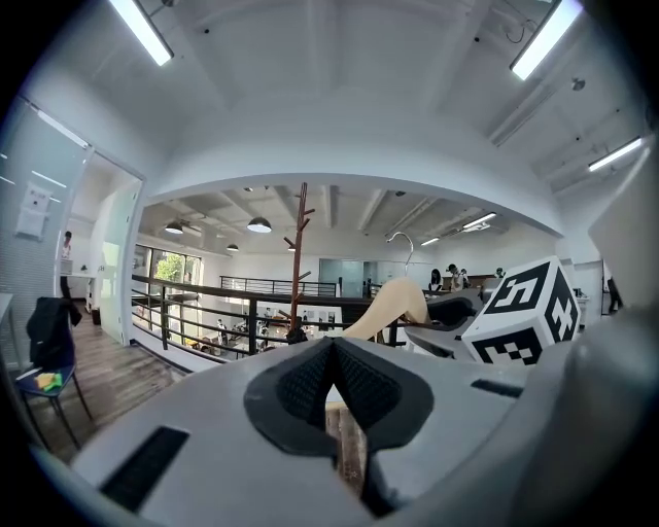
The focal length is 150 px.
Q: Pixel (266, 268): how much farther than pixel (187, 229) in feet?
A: approx. 8.0 ft
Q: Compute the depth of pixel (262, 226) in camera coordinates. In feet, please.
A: approx. 10.2 ft
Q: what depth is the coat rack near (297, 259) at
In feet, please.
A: approx. 2.8 ft
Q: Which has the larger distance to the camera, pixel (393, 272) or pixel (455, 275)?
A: pixel (393, 272)
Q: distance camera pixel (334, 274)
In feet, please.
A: approx. 22.3 ft
